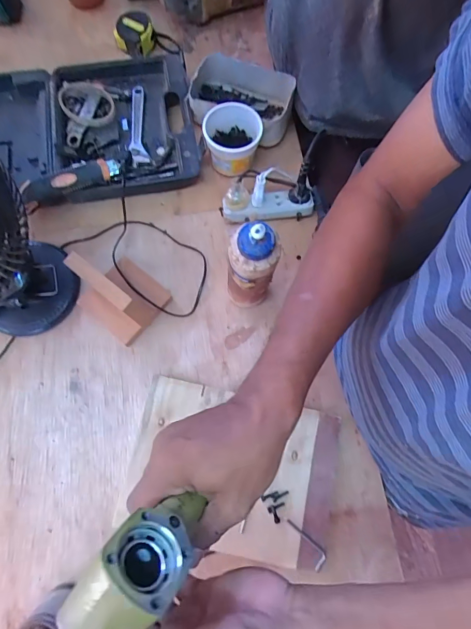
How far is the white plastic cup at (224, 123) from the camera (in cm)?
61.3
